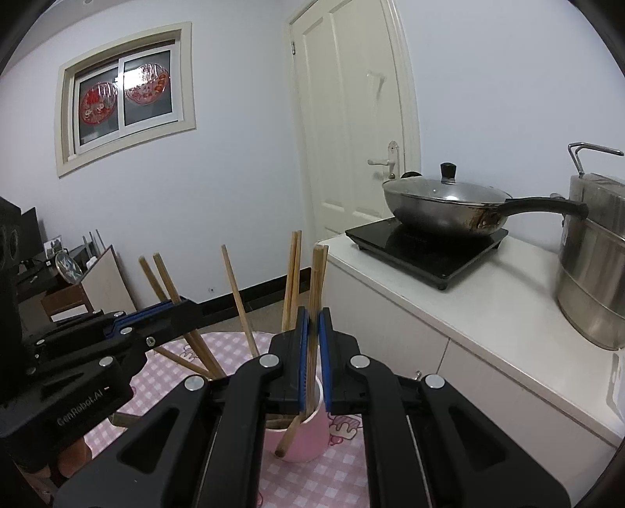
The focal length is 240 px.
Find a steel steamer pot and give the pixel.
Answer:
(594, 265)

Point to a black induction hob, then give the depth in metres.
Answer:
(426, 250), 0.426 metres

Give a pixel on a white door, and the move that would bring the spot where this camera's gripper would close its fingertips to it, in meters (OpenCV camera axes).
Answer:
(352, 117), offset (0.192, -0.691, 0.880)

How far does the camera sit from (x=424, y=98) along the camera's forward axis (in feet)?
2.11

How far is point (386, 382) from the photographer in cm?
6.8

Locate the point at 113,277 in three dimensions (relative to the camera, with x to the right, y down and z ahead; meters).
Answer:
(-1.132, 0.128, 1.029)

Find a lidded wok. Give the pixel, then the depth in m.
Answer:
(445, 207), 0.374 m

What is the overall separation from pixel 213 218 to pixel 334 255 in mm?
1160

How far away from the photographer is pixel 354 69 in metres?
0.86

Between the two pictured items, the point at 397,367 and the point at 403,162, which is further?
the point at 403,162

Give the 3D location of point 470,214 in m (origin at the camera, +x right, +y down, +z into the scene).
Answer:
(0.280, -0.070, 0.354)

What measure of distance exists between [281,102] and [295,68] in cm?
26.7

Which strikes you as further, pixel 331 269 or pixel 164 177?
pixel 164 177

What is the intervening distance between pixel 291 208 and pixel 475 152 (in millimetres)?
1286

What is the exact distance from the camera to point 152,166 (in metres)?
1.16

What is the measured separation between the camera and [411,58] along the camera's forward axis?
0.60 metres

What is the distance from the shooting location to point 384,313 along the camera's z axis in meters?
0.42

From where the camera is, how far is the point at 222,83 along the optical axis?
117.3 centimetres

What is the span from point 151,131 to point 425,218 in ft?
5.00

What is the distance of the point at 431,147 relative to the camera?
2.317 ft

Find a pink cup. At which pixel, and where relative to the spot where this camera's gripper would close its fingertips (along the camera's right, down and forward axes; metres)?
(303, 438), offset (-0.009, 0.128, 0.042)

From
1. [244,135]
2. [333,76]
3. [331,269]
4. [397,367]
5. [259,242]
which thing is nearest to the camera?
[397,367]

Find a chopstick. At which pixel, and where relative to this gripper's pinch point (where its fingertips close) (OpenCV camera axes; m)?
(318, 281), offset (0.002, -0.025, -0.022)
